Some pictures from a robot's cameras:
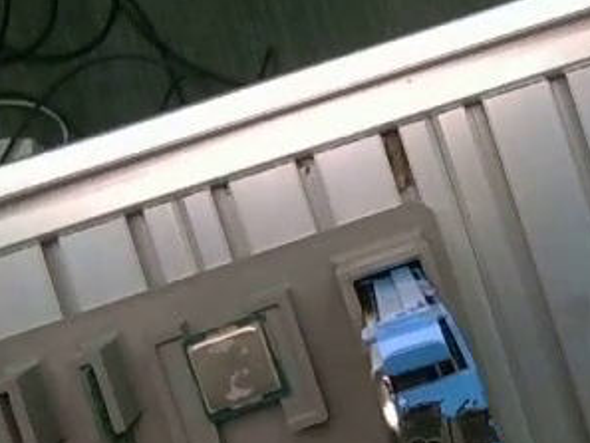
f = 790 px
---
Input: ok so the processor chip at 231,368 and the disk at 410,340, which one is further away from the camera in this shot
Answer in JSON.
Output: {"estimate": "processor chip"}
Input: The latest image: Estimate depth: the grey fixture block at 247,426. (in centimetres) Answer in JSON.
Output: {"estimate_cm": 35.3}
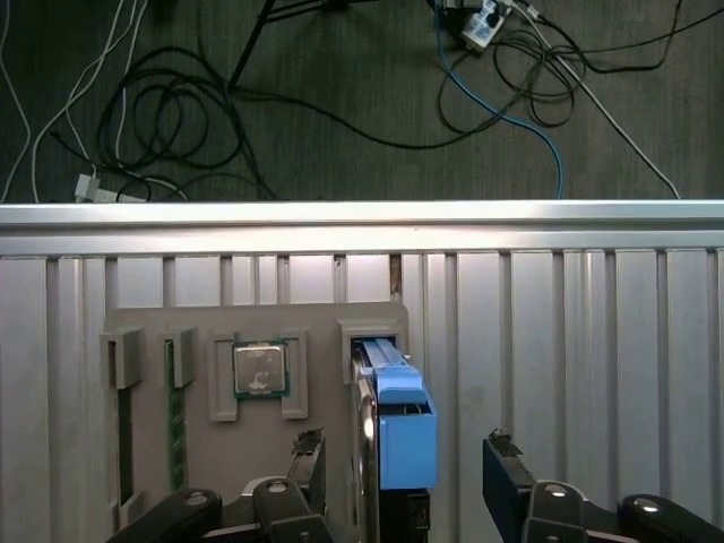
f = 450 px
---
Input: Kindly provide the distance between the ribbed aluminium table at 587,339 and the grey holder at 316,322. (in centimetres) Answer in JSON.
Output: {"estimate_cm": 19.8}
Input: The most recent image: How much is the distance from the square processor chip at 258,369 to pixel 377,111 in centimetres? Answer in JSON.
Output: {"estimate_cm": 98.3}
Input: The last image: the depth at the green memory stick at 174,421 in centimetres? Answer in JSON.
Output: {"estimate_cm": 28.4}
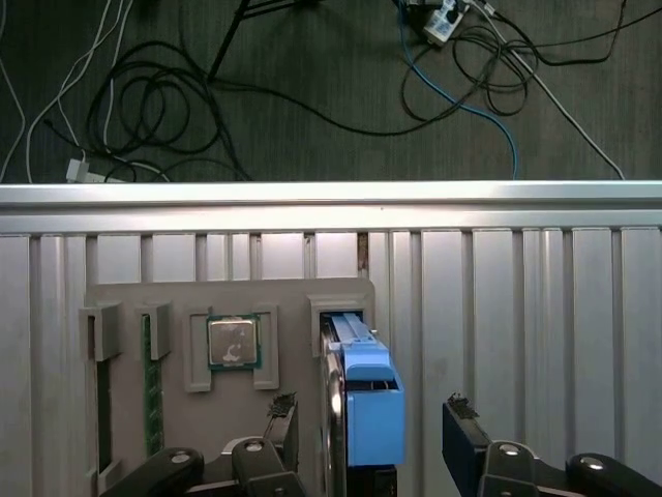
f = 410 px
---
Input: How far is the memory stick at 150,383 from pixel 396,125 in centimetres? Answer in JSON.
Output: {"estimate_cm": 101.8}
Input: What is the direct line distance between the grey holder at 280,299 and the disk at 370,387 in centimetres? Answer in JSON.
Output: {"estimate_cm": 15.5}
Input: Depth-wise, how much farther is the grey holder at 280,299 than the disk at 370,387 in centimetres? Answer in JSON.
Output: {"estimate_cm": 14.6}
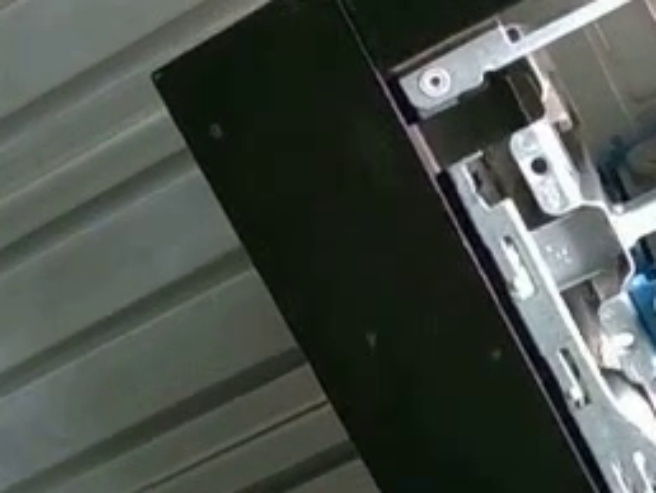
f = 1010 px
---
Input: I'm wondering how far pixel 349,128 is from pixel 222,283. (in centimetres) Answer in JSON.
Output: {"estimate_cm": 21.4}
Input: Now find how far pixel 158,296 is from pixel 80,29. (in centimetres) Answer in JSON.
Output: {"estimate_cm": 10.0}
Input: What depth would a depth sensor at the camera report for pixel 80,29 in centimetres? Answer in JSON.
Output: {"estimate_cm": 36.7}
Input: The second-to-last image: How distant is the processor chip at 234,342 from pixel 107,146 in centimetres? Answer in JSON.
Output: {"estimate_cm": 104.5}
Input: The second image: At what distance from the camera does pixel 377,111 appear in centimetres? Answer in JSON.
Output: {"estimate_cm": 114.2}
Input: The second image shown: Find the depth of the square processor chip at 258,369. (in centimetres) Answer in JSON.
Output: {"estimate_cm": 29.3}
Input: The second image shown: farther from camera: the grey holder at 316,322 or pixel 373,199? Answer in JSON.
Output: {"estimate": "pixel 373,199"}
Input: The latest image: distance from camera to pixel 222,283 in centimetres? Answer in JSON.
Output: {"estimate_cm": 37.8}
